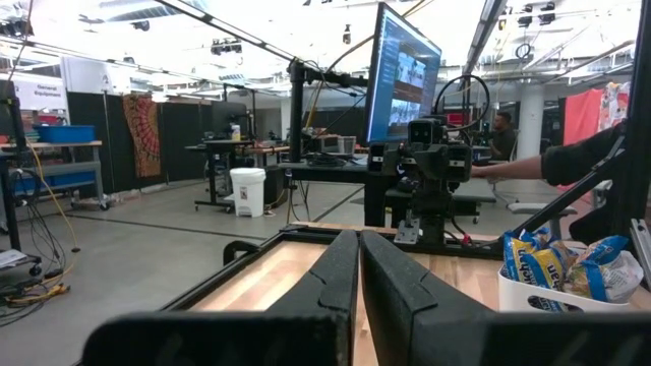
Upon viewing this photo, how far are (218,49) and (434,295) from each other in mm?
6078

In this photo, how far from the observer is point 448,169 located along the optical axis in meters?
0.560

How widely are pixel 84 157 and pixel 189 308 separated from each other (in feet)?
16.954

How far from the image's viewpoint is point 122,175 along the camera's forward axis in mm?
5224

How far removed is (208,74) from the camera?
5601 millimetres

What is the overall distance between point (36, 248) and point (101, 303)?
154.1 centimetres

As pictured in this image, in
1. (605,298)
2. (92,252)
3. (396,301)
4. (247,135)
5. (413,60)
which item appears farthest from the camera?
(247,135)

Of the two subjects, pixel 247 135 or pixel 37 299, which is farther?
pixel 247 135

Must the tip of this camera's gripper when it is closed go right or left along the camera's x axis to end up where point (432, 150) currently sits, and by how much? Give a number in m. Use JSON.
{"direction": "right", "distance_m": 0.161}

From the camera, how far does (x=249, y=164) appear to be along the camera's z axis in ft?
16.431

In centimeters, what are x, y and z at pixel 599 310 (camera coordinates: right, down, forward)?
(30.8, 14.1, 37.0)

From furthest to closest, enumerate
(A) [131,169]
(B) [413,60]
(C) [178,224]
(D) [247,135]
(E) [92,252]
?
(A) [131,169], (D) [247,135], (C) [178,224], (E) [92,252], (B) [413,60]

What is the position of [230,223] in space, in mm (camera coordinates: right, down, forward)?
(-1182, 445, 3971)

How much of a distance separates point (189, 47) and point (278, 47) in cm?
163.5

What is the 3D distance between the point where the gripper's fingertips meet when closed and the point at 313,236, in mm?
721

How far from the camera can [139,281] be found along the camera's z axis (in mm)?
2517

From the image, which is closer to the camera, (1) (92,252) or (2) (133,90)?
(1) (92,252)

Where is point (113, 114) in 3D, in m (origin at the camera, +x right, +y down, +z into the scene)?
(-3.321, -1.111, 5.045)

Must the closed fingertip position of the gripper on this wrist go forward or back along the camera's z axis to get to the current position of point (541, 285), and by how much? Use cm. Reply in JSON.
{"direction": "forward", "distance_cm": 30.3}

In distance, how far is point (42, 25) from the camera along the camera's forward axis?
169.89 inches

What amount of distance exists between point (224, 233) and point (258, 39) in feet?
8.966

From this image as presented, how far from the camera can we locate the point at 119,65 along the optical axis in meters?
5.130

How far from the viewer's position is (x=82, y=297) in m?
2.264

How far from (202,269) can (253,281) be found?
2321 millimetres

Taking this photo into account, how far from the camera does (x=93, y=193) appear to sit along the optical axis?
15.559 ft

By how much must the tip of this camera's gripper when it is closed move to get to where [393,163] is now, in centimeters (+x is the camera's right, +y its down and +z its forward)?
(10.5, -6.0, 47.9)

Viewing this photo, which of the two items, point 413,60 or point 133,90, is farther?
point 133,90
